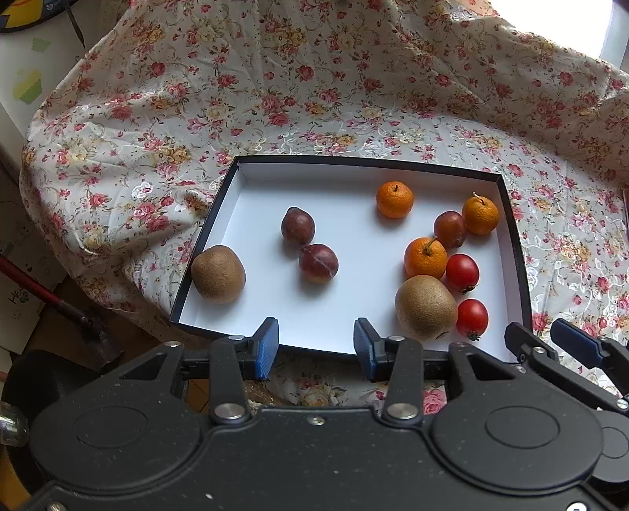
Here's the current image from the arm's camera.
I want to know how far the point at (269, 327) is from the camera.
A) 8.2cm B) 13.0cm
B) 13.0cm
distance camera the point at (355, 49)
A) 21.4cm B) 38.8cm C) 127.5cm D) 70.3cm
B) 38.8cm
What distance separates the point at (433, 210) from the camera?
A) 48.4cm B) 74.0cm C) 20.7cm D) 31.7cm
D) 31.7cm
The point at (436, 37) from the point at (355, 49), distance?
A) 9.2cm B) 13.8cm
B) 13.8cm
